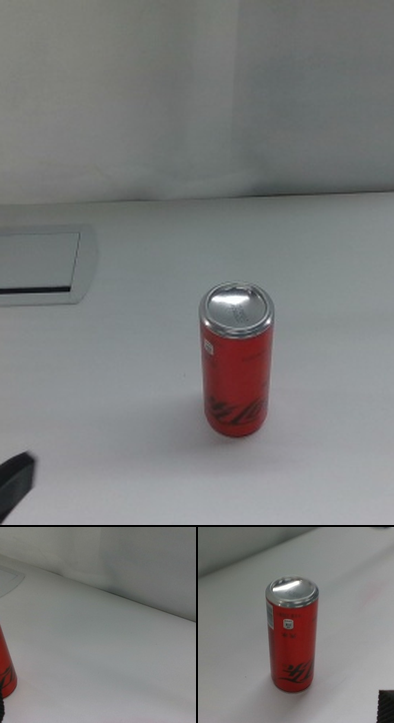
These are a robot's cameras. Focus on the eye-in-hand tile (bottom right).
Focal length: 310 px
In this image, is the can located at (291,633) narrower than 3 cm?
No.
